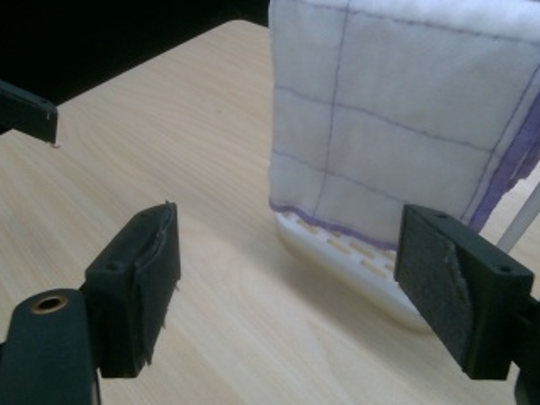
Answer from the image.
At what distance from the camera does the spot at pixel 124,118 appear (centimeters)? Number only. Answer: 45.1
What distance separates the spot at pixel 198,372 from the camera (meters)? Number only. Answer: 0.250
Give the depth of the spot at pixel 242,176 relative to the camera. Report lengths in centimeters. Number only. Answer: 37.2
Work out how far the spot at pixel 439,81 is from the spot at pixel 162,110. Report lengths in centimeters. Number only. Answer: 36.9
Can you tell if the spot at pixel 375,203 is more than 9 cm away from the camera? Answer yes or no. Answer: Yes.
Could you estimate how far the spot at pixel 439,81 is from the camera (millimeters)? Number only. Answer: 158
